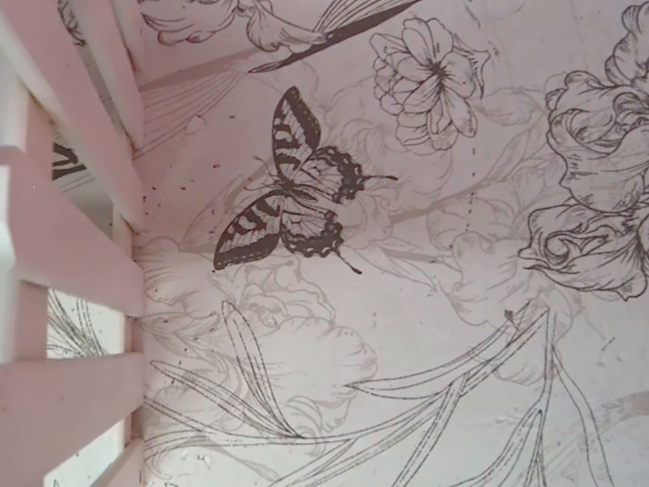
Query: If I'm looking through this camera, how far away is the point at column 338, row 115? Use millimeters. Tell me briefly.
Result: Around 280 mm.
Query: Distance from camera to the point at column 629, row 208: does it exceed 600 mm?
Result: No
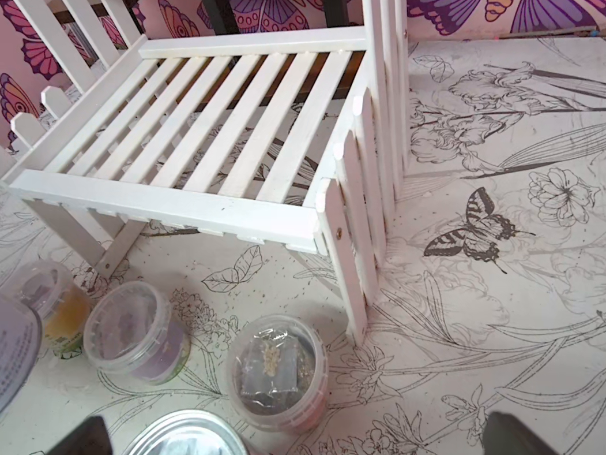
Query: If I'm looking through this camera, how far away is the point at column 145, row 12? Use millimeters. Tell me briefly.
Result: Around 746 mm.
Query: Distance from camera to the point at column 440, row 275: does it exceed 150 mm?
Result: Yes
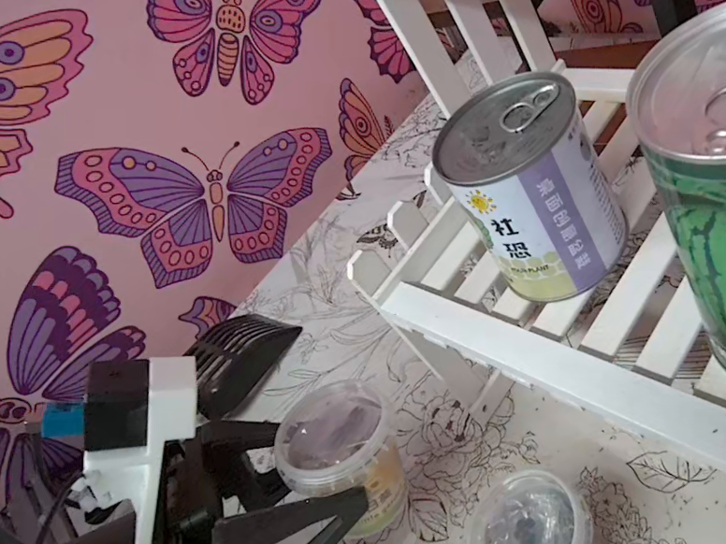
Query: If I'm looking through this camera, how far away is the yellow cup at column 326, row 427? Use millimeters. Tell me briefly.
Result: Around 392 mm.
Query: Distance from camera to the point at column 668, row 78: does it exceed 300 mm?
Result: No
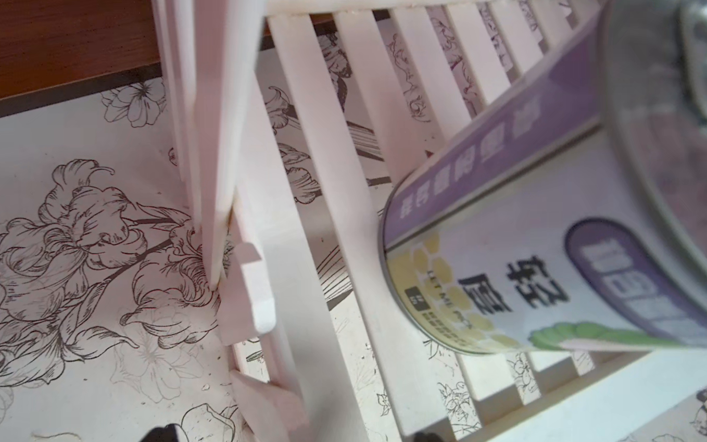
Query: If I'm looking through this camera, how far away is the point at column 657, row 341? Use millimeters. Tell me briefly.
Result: Around 81 mm.
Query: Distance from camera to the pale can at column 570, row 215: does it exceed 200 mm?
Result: No
